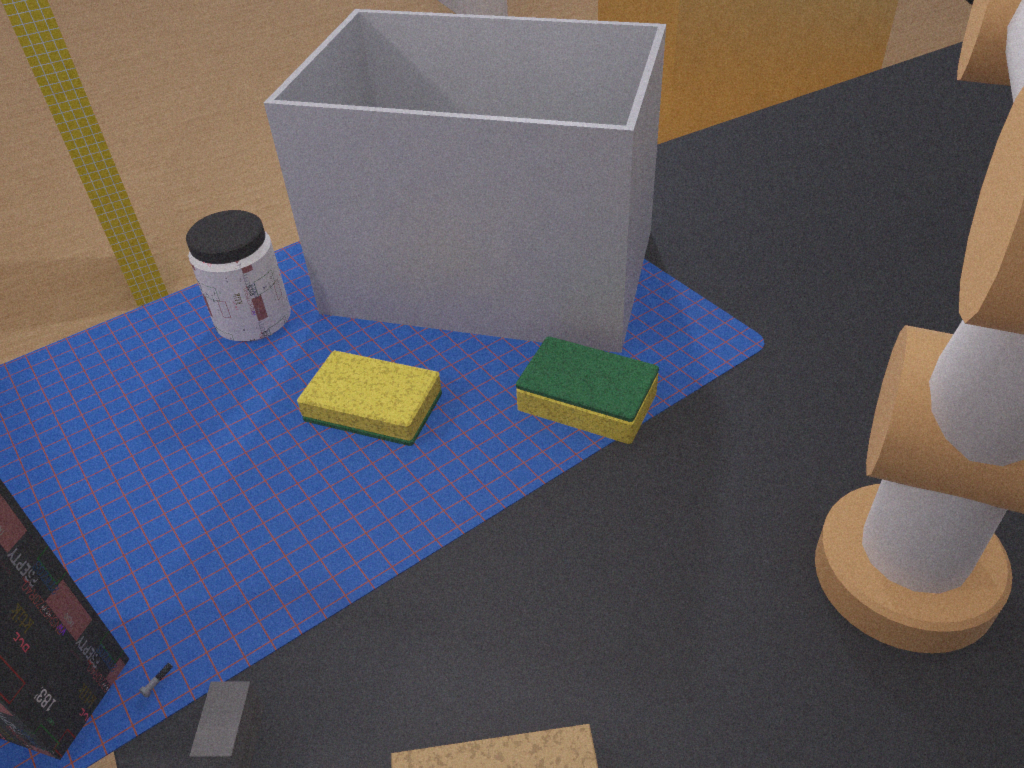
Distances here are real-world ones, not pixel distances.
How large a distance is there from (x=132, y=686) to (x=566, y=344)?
420 mm

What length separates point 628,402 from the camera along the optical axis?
693 mm

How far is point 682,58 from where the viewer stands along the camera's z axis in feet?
6.96

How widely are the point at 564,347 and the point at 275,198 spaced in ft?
5.86

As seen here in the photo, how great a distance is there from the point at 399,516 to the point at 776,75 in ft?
6.75

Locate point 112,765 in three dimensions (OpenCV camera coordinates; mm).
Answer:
(-573, 547, 1231)

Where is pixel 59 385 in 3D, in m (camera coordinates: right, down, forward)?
(-0.416, 0.001, 0.790)

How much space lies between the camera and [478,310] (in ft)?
2.60

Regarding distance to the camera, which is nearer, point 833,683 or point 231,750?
point 231,750

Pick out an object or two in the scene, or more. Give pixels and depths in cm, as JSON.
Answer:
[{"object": "sponge", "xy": [371, 397], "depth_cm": 72.1}]

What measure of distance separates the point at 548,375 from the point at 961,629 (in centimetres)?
34.9

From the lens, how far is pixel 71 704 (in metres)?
0.54

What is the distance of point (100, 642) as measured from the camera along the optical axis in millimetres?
553

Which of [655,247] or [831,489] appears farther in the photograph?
[655,247]

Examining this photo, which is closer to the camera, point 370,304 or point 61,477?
point 61,477

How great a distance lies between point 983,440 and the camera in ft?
1.42

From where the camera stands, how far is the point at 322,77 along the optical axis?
774mm

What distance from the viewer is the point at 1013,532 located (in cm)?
62.6
